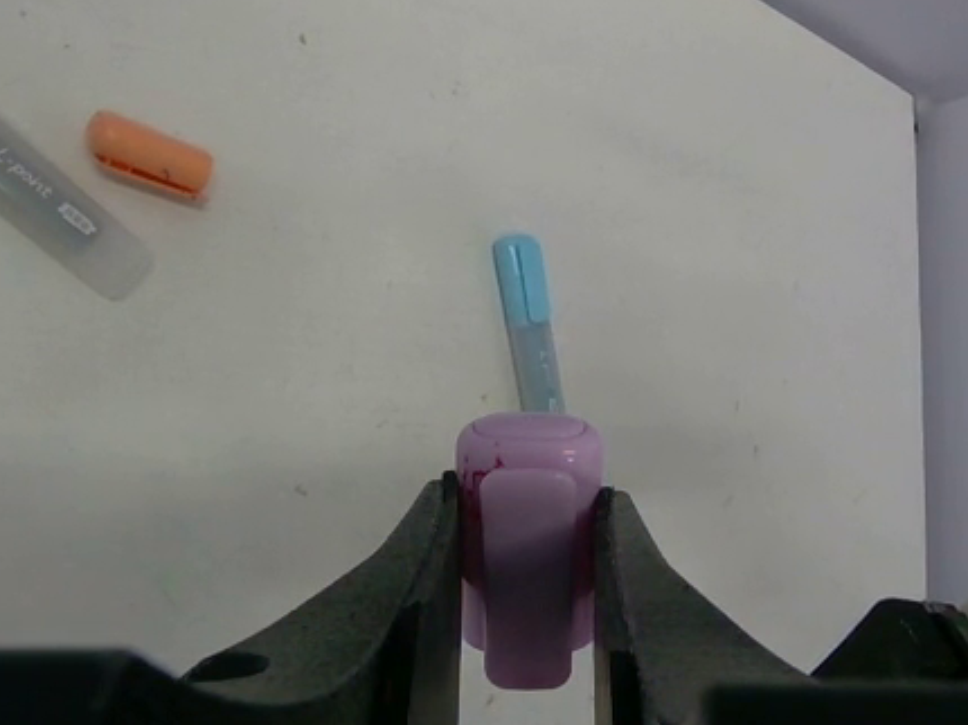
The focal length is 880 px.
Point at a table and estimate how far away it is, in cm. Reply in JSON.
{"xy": [755, 239], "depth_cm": 61.4}
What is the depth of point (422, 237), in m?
0.419
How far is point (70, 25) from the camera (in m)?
0.315
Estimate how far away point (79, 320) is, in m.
0.314
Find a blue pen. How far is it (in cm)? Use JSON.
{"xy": [527, 318], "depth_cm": 44.6}
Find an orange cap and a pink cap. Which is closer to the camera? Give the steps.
Orange cap: pixel (149, 151), depth ~ 31.5 cm
Pink cap: pixel (527, 449), depth ~ 13.5 cm
Comparison: 13.5 < 31.5
Closer to the camera: pink cap
